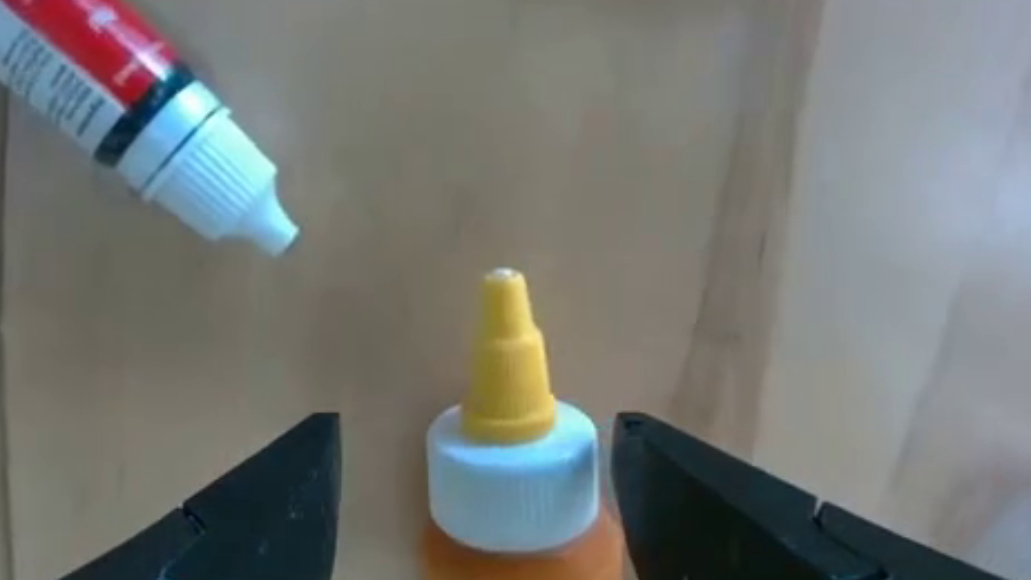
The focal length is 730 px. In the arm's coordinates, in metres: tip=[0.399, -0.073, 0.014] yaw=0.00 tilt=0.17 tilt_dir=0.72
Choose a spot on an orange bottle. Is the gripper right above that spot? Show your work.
Orange bottle: at (512, 534)
Where the gripper would land: (495, 453)
Error right in the image ≈ 0.000 m
Error up in the image ≈ -0.009 m
Image right, in the arm's axes = (cos(yaw), sin(yaw)) = (cos(0.00), sin(0.00)) = (1.000, 0.000)
Image up, in the arm's axes = (-sin(yaw), cos(yaw)) = (0.000, 1.000)
Move = error right * image right + error up * image up = 0.000 * (1.000, 0.000) + (-0.009) * (0.000, 1.000) = (0.000, -0.009) m
New position = tip + move = (0.399, -0.073) + (0.000, -0.009) = (0.399, -0.082) m
Distance to move = sqrt(0.000^2 + (-0.009)^2) = 0.009 m
Lined up (within 0.02 m)? 0.009 < 0.02, so yes
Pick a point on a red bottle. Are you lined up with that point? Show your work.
Red bottle: at (117, 76)
Where the gripper would land: (495, 453)
Error right in the image ≈ -0.051 m
Error up in the image ≈ 0.053 m
Image right, in the arm's axes = (cos(yaw), sin(yaw)) = (cos(0.00), sin(0.00)) = (1.000, 0.000)
Image up, in the arm's axes = (-sin(yaw), cos(yaw)) = (0.000, 1.000)
Move = error right * image right + error up * image up = -0.051 * (1.000, 0.000) + 0.053 * (0.000, 1.000) = (-0.051, 0.053) m
New position = tip + move = (0.399, -0.073) + (-0.051, 0.053) = (0.348, -0.020) m
Distance to move = sqrt((-0.051)^2 + 0.053^2) = 0.074 m
Lined up (within 0.02 m)? 0.074 >= 0.02, so no
